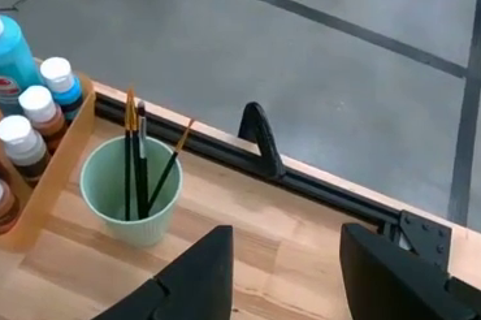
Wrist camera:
right or left: gripper position relative to the cup near (99,194) in the photo?
Right.
Is the end effector positioned to the right of the thin metal-ferruled paintbrush near (155,194)? True or false?
True.
Is 60cm forward too short, in the sense that the gripper's fingertips would stop short of the cup near (99,194)? True or false?
False.
